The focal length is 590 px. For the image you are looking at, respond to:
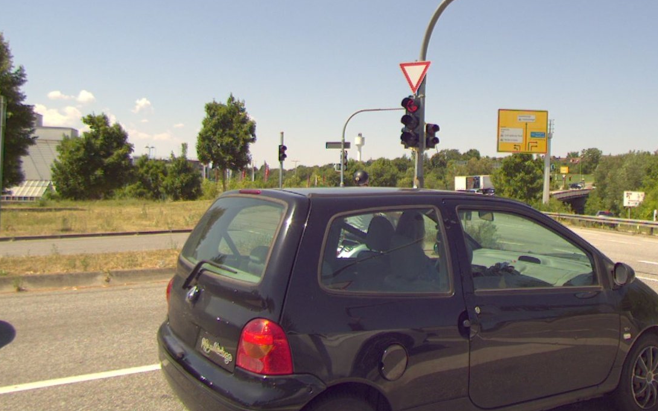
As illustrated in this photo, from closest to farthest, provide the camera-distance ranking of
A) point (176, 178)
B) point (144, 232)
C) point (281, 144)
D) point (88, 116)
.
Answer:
1. point (144, 232)
2. point (281, 144)
3. point (88, 116)
4. point (176, 178)

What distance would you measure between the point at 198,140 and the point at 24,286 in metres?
38.3

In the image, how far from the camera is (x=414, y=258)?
3895 mm

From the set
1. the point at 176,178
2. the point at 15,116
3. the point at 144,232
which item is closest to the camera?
the point at 144,232

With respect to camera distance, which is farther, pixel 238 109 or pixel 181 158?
pixel 181 158

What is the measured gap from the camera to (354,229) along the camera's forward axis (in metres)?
4.10

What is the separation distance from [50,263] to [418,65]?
8.91 meters

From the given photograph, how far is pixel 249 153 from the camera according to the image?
46303mm

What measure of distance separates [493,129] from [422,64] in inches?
1421

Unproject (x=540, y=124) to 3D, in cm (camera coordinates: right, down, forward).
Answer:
(1768, -650, 4815)

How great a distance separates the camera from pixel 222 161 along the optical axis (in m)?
45.0

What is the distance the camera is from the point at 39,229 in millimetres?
14882

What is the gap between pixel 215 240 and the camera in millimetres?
3068

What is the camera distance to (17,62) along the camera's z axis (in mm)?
25127

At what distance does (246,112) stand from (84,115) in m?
11.5

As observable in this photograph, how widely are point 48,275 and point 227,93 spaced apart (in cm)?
3918

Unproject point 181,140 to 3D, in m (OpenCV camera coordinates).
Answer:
(-13.01, -5.62, 54.26)

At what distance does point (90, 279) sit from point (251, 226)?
235 inches

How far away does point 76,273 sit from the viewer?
26.1 ft

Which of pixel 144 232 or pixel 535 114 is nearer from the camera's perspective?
pixel 144 232

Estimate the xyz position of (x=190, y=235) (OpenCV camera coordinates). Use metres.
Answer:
(-0.75, 0.16, 3.37)

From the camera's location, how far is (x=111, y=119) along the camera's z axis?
4341 cm

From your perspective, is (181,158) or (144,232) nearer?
(144,232)
